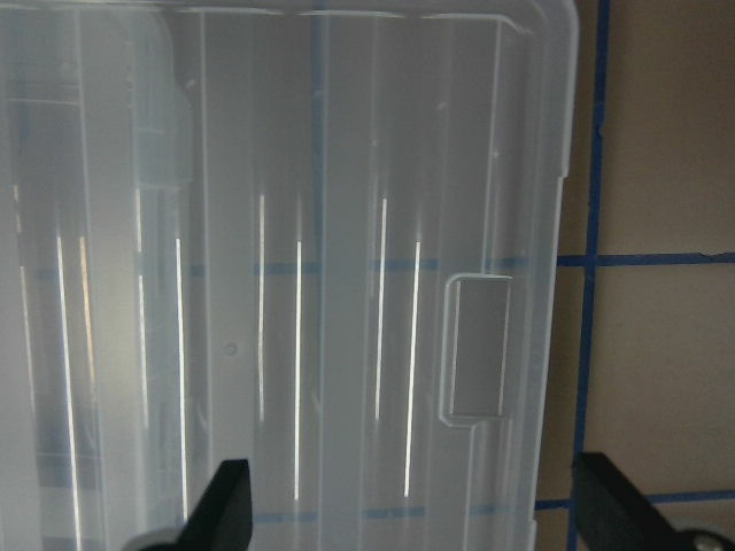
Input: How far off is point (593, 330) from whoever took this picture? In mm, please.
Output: 491 millimetres
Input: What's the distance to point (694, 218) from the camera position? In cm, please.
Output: 47.8 centimetres
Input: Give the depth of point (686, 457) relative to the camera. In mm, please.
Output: 519 millimetres
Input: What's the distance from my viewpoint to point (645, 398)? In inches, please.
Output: 19.9 inches
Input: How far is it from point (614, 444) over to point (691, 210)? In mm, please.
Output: 230 millimetres
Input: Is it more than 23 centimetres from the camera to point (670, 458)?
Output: Yep
